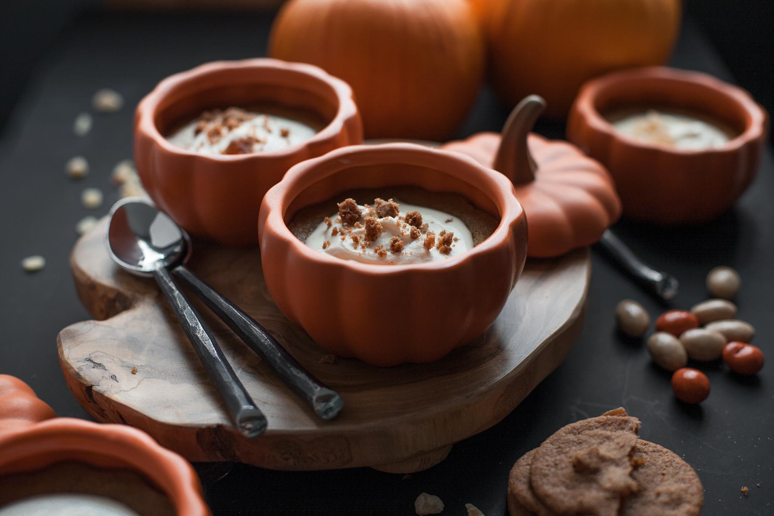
[request] Could a parallel gripper set to 1cm close around the spoon bowl at (145,238)? True or false?
[reply] False
[request] How wide is the orange pumpkin-shaped ceramic bowl at (391,292) from the gripper's point of view?
[reply] Approx. 10.3cm
[request] Which has more distance from the camera: the wooden serving board at (375,397) or the spoon bowl at (145,238)?
[reply] The spoon bowl
